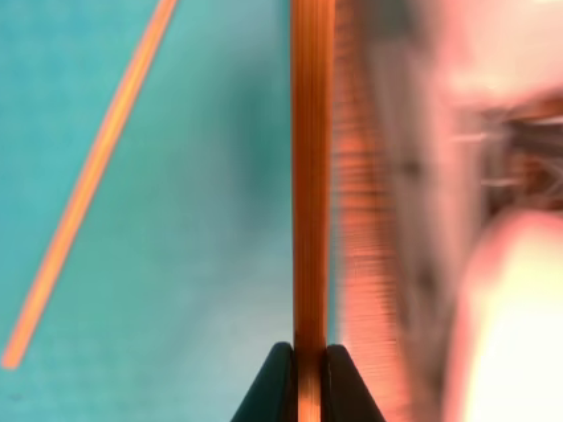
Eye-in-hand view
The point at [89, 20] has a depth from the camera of 21.5 cm.
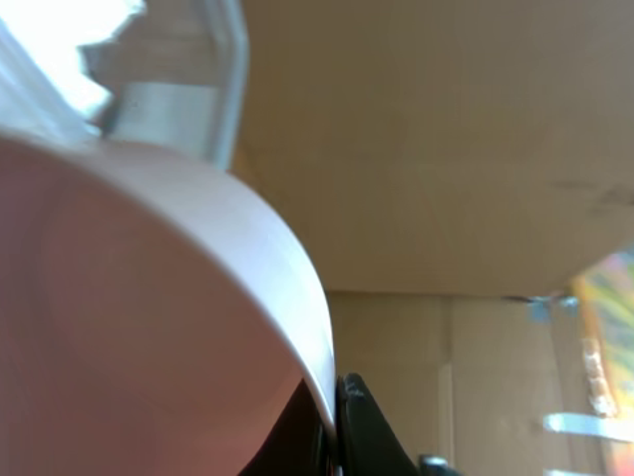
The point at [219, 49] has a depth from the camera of 30.5 cm.
